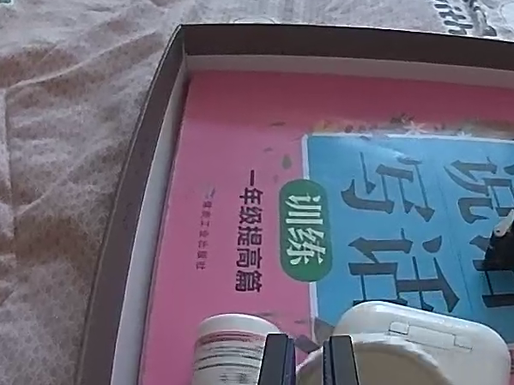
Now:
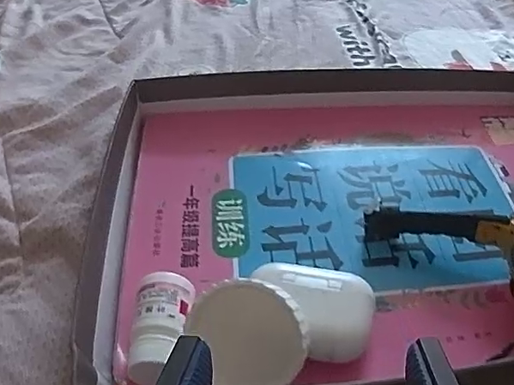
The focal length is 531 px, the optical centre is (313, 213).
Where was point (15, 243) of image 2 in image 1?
[8, 234]
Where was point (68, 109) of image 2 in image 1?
[92, 57]
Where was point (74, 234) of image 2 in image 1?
[87, 229]
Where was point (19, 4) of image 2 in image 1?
out of view
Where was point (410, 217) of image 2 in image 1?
out of view
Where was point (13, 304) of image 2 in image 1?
out of view
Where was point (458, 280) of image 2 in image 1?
out of view
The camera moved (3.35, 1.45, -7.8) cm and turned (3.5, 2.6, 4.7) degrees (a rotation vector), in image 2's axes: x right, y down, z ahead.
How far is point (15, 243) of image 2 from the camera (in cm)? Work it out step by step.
Match in image 1: (8, 234)
Lens distortion: too large to triangulate
Estimated depth: about 26.8 cm
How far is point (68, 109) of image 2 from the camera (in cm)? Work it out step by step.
Match in image 1: (92, 57)
Lens distortion: too large to triangulate
Estimated depth: about 34.8 cm
